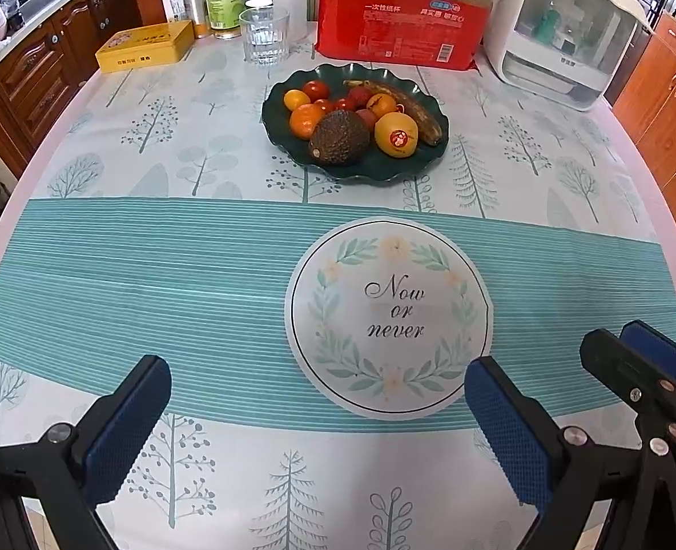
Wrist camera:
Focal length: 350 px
The distance from the camera to the dark bumpy avocado located at (337, 138) comes out to 354 mm.
The estimated depth of pixel (315, 371) from the camera is 298 mm.
The camera sees the flat yellow tin located at (145, 47) at a depth of 462 mm.
The range from the camera to the red sticker located at (396, 135) is 374 mm.
Along the camera's viewing axis, the browned banana located at (416, 112) is 407 mm out.
The distance from the camera to pixel (98, 38) exceeds that to pixel (532, 303) by 853 mm.
The distance separating the white lidded appliance located at (567, 38) and the flat yellow tin located at (145, 47) is roughly 767 mm.
The depth of the dark green scalloped plate located at (396, 172) is 390 mm.
